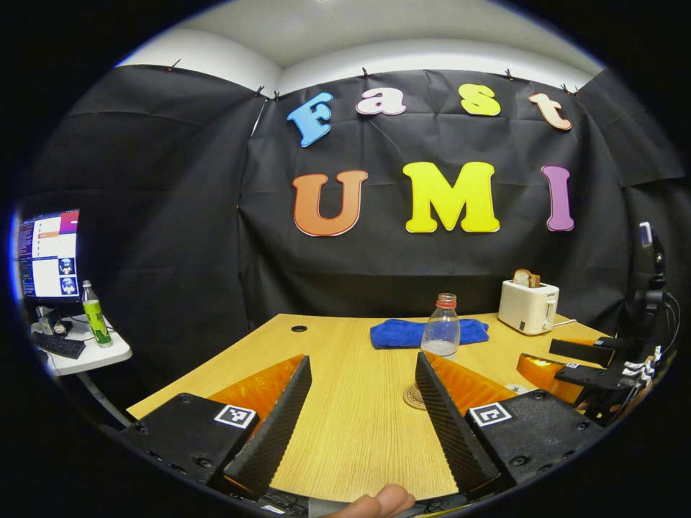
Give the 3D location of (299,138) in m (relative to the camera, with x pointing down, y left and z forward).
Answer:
(-0.632, 0.229, 0.911)

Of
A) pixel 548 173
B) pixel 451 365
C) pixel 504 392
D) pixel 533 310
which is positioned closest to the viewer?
pixel 504 392

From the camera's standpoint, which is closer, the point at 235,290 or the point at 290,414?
the point at 290,414

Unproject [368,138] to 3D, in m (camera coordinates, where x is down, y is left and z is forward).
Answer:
(-0.570, -0.082, 0.825)

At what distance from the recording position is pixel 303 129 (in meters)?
0.907

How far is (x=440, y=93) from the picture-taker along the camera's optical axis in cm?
74.1

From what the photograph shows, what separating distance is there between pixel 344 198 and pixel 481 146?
619 millimetres

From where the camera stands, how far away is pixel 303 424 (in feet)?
0.843

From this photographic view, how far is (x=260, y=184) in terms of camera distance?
0.867 meters

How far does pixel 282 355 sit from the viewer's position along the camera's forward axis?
49.5 centimetres

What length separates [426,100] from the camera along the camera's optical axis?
2.502 ft

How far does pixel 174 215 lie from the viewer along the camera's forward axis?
61.8cm

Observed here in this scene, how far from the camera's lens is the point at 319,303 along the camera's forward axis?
833mm

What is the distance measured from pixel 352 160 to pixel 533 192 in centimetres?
74.3

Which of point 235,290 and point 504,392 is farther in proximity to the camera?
point 235,290

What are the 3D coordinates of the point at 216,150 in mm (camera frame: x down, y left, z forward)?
(-505, 549, 737)

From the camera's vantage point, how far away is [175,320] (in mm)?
594

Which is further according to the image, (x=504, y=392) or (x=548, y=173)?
(x=548, y=173)

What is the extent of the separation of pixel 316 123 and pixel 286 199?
1.523 ft

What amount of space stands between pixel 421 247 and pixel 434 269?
98 millimetres

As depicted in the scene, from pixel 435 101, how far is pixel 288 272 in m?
1.076

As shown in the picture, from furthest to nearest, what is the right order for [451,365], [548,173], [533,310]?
[548,173] > [533,310] > [451,365]

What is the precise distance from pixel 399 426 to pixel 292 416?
0.265 meters
